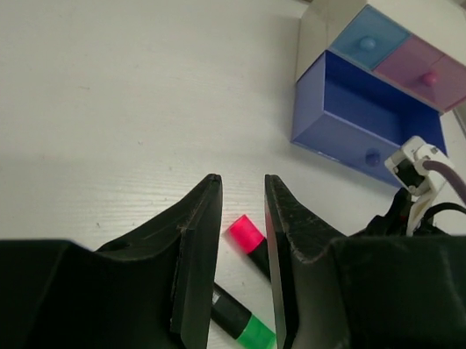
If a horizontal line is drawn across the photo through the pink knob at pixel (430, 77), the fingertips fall below it.
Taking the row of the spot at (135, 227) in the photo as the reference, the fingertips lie above it.
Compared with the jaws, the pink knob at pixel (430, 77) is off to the right.
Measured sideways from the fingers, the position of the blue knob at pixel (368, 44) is 6.0 in right.
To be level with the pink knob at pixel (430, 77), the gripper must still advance 11.3 in.
